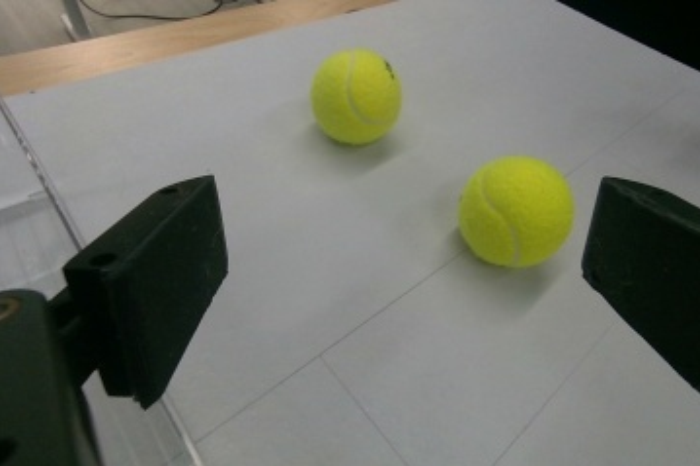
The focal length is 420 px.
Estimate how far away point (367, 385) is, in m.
0.209
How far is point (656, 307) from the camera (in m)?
0.076
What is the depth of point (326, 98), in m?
0.286
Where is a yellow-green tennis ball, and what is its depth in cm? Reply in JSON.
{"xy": [517, 199], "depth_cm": 22.5}
